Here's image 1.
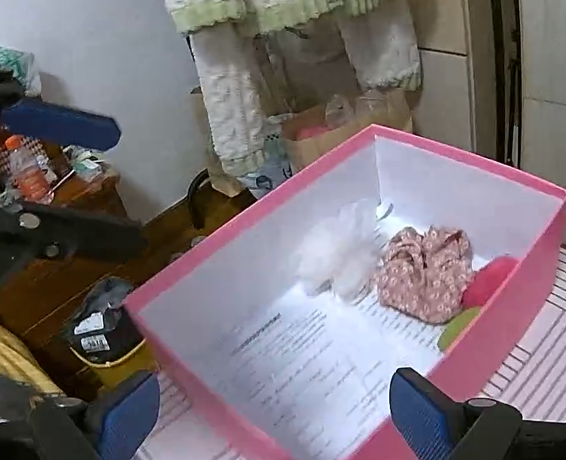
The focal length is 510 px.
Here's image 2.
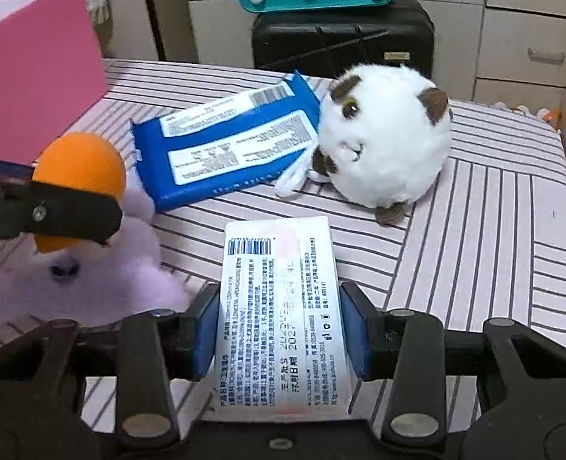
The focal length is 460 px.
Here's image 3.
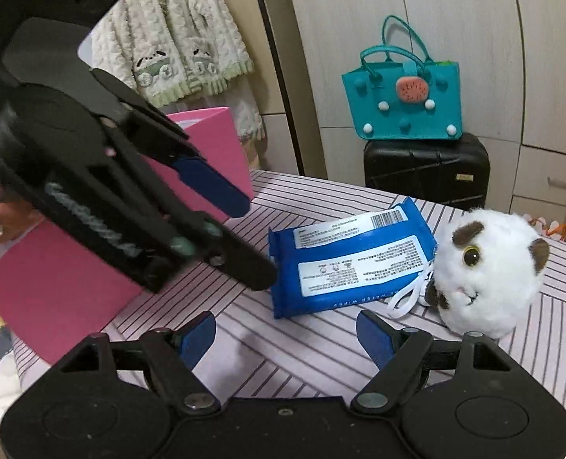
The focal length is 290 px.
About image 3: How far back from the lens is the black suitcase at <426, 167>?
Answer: The camera is 647 mm from the black suitcase at <426, 167>.
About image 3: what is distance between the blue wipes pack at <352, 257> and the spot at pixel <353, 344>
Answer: I get 63 mm.
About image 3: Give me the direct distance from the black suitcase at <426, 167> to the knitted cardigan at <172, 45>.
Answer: It comes to 843 mm.
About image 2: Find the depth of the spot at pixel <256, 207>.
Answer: It's 250 mm away.
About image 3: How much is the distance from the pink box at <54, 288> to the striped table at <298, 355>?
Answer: Looks like 183 mm.
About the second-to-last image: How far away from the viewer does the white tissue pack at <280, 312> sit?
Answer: I'd estimate 144 mm.
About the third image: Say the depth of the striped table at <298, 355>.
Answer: I'd estimate 160 mm.
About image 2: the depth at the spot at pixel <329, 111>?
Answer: That's 213 mm.
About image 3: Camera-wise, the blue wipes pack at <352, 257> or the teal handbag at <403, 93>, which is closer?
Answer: It looks like the blue wipes pack is nearer.
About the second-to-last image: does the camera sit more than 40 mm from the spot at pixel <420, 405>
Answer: Yes
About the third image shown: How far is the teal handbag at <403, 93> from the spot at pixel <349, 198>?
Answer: Looks like 471 mm.
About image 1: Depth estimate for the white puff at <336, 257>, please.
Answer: It's about 433 mm away.
